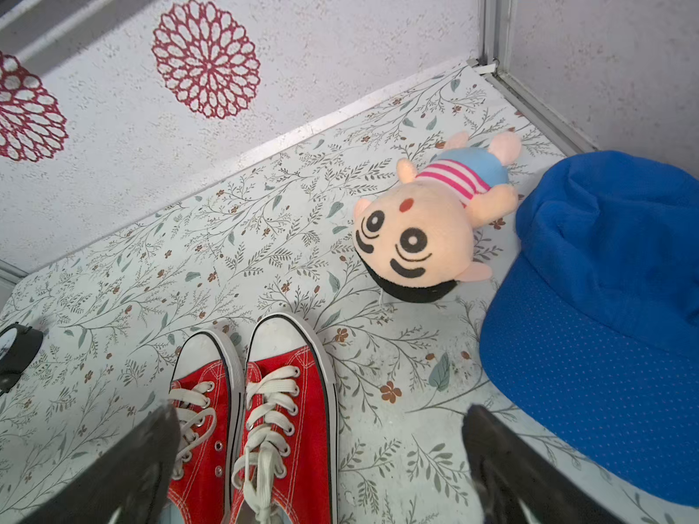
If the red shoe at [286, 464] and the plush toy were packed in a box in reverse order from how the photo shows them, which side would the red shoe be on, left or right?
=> right
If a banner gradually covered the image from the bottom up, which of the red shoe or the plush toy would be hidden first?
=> the red shoe
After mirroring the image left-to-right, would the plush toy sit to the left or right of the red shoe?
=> left
